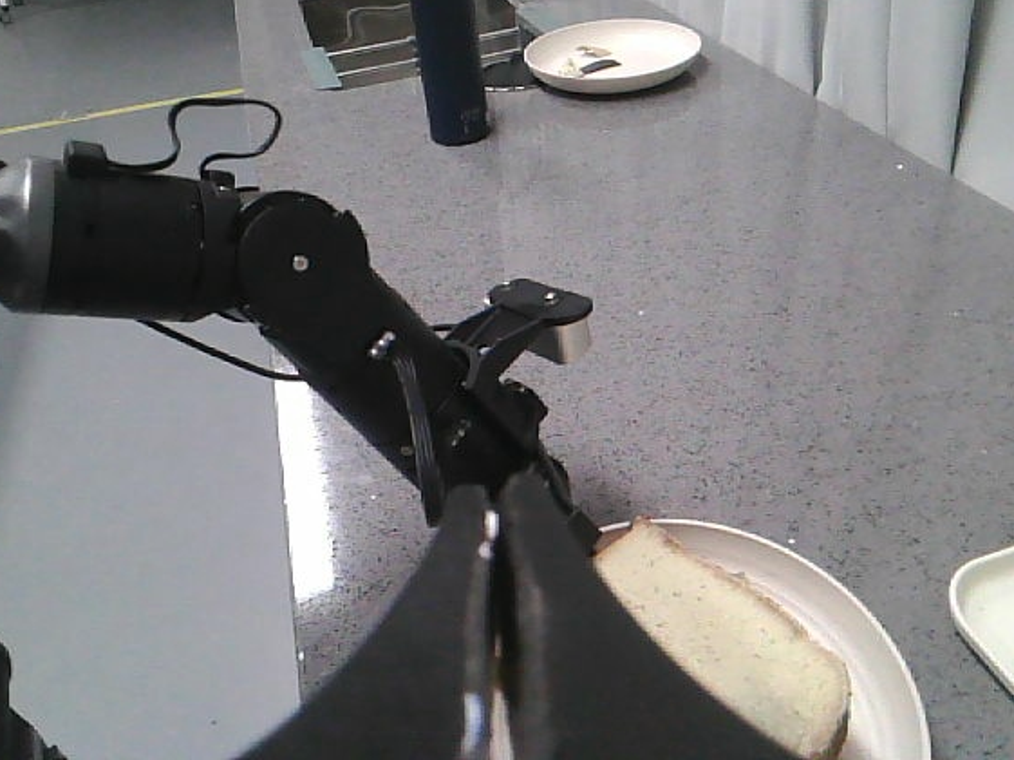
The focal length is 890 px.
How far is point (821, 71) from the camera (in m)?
1.011
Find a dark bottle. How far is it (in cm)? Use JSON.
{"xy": [454, 38], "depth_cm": 93.3}
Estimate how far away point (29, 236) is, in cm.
30.3
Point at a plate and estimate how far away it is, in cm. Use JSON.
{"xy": [875, 654], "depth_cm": 41.0}
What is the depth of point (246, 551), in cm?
169.8
